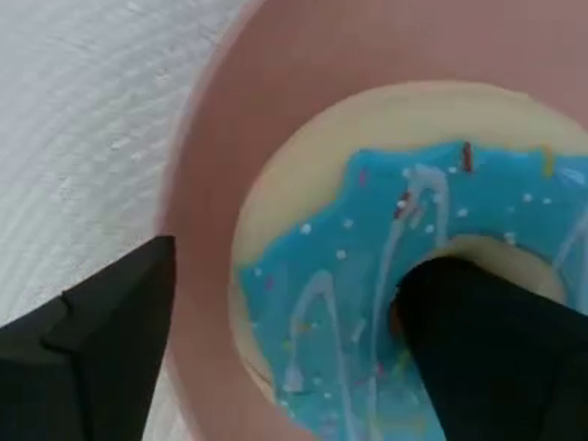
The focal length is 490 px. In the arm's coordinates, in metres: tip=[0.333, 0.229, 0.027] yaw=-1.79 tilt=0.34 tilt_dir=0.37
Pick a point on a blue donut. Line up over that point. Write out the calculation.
Blue donut: pixel (360, 243)
Going straight down, the gripper lands at: (287, 261)
Error right in the image ≈ 0.015 m
Error up in the image ≈ 0.007 m
Image right, in the arm's axes = (cos(yaw), sin(yaw)) = (cos(-1.79), sin(-1.79)) = (-0.217, -0.976)
Image up, in the arm's axes = (-sin(yaw), cos(yaw)) = (0.976, -0.217)
Move = error right × image right + error up × image up = 0.015 × (-0.217, -0.976) + 0.007 × (0.976, -0.217) = (0.004, -0.016) m
Target = tip + move = (0.333, 0.229) + (0.004, -0.016) = (0.337, 0.213) m
Distance to move = √(0.004² + (-0.016)²) = 0.016 m
Lined up already (within 0.02 m)? 0.016 < 0.02, so yes
